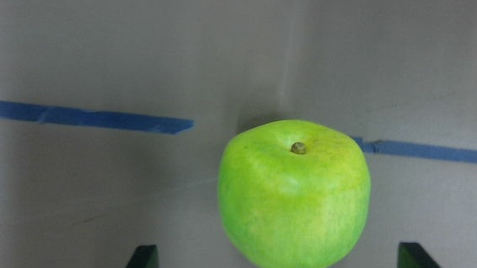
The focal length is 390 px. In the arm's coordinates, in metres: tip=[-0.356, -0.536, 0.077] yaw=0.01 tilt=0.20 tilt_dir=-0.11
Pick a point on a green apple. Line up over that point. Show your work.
Green apple: pixel (294, 177)
Spot straight below the gripper: (264, 233)
Gap right in the picture ≈ 0.014 m
Gap up in the picture ≈ 0.025 m
Picture right, in the arm's axes = (cos(yaw), sin(yaw)) = (cos(0.01), sin(0.01)) = (1.000, 0.010)
Picture up, in the arm's axes = (-sin(yaw), cos(yaw)) = (-0.010, 1.000)
Move = gap right * picture right + gap up * picture up = 0.014 * (1.000, 0.010) + 0.025 * (-0.010, 1.000) = (0.014, 0.025) m
New position = tip + move = (-0.356, -0.536) + (0.014, 0.025) = (-0.342, -0.511) m
Distance to move = sqrt(0.014^2 + 0.025^2) = 0.029 m
Already lined up (within 0.02 m)? 0.029 >= 0.02, so no
